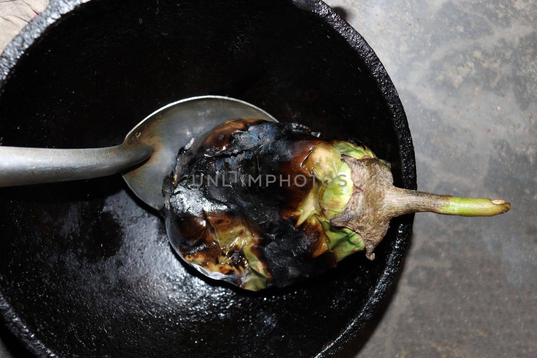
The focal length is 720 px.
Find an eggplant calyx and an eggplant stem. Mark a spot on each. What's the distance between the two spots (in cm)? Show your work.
Eggplant calyx: at (396, 203), depth: about 34.0 cm
Eggplant stem: at (441, 204), depth: about 32.6 cm
Offset across the image: about 1.8 cm
Depth offset = 34.0 - 32.6 = 1.4 cm
Distance = sqrt(offset across the image^2 + depth offset^2) = sqrt(1.8^2 + 1.4^2) = 2.3 cm
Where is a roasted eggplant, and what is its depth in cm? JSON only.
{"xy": [284, 202], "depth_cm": 36.4}
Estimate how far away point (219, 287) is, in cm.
44.1
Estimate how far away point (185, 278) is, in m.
0.447
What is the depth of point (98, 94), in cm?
41.0
